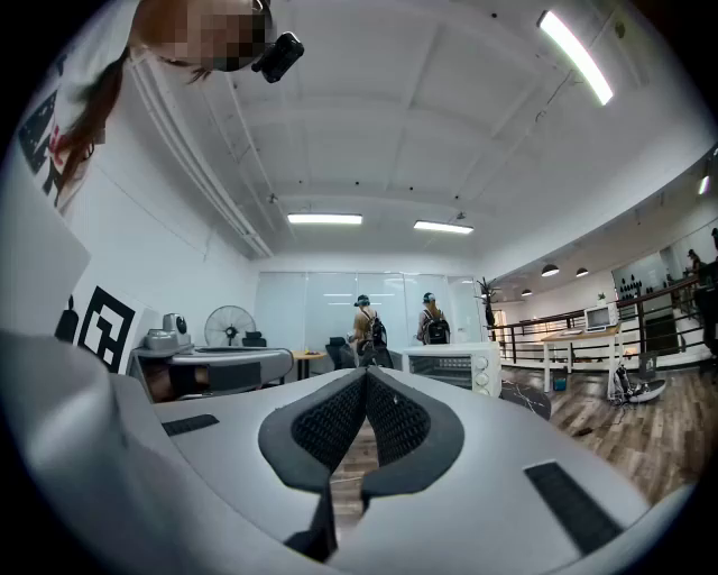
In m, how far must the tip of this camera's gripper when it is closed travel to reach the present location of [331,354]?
2.93

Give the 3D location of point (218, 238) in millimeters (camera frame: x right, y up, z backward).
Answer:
(-2630, 882, -2381)

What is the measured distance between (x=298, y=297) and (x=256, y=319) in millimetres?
1029

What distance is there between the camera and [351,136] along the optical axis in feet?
6.64

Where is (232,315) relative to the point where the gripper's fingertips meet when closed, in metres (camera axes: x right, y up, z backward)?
(-2.080, -0.361, -2.124)

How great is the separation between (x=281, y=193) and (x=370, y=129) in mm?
1960

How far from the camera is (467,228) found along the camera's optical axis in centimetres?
285.3

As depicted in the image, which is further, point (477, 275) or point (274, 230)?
point (477, 275)

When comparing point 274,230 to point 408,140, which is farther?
point 274,230

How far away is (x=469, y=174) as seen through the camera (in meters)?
2.57

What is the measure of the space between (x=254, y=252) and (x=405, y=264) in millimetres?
3617

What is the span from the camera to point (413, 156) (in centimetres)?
236.8

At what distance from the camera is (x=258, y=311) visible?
10.513 feet

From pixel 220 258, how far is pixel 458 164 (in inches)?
179.65

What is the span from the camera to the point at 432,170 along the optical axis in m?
2.60

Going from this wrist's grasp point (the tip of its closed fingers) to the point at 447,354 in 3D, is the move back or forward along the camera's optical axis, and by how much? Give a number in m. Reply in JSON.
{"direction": "forward", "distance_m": 0.542}

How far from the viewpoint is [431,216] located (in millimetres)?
3515

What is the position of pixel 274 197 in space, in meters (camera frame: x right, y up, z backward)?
(-1.331, 1.316, -2.098)

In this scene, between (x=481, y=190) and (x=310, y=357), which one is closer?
(x=310, y=357)

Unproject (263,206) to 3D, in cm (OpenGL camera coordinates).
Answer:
(-199.9, 159.0, -279.2)

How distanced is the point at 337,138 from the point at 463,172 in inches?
90.70

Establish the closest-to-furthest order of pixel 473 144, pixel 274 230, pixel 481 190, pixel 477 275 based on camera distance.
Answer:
pixel 473 144 → pixel 481 190 → pixel 274 230 → pixel 477 275

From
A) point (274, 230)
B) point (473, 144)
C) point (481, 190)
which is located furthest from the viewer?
point (274, 230)

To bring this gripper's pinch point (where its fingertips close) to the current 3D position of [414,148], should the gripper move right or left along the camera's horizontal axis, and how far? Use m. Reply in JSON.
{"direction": "right", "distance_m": 0.772}

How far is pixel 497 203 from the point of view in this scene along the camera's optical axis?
9.620 feet

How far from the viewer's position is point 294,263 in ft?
11.85

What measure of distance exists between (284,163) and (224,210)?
1.26 metres
